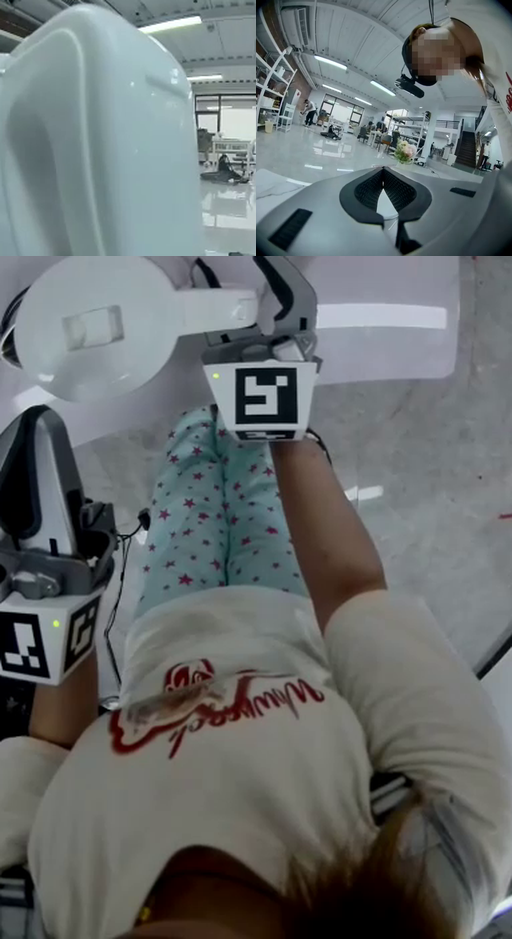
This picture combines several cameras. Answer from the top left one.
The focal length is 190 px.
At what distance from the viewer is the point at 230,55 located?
13.302 feet

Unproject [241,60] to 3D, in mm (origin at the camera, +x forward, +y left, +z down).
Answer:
(4062, -2679, -1798)

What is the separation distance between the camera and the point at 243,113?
4.59m

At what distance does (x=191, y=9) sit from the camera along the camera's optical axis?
286.4 centimetres

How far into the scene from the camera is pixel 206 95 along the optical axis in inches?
204.76

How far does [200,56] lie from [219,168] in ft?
9.27

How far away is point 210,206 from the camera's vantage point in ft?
6.16

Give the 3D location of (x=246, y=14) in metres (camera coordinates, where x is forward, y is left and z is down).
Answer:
(2.392, -1.680, -1.873)

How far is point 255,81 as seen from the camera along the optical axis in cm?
440.6

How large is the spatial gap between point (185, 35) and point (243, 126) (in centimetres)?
288.5

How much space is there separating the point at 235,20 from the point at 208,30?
1.962ft

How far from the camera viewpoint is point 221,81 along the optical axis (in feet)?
16.31

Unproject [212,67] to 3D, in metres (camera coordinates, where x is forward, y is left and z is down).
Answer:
(4.562, -2.115, -1.644)

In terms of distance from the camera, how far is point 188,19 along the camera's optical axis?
263.9 cm

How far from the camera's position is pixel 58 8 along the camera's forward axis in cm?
277.5

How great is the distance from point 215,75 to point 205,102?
33.67 inches
